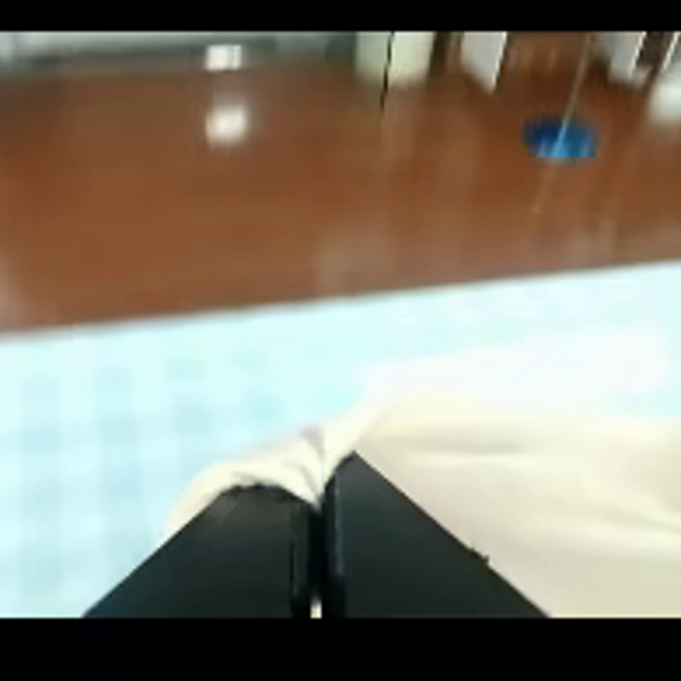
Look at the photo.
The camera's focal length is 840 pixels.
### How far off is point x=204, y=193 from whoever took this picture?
2.10 meters.

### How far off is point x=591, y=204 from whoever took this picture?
2.29 meters.

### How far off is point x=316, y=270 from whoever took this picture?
1.99 meters.

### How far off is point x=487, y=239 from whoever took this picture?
2.14 meters.

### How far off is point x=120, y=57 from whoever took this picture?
2.40 meters.

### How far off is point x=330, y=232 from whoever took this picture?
2.10 meters.

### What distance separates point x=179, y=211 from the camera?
2.03 meters.

